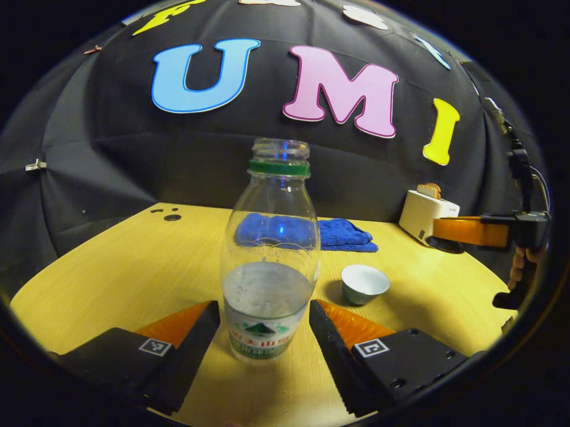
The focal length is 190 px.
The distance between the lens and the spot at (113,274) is 209 mm.
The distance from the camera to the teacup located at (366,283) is 276 mm.
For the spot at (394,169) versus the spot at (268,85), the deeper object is the spot at (394,169).
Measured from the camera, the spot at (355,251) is 437 mm away.
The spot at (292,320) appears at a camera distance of 112 mm.
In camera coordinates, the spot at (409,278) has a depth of 356 mm.
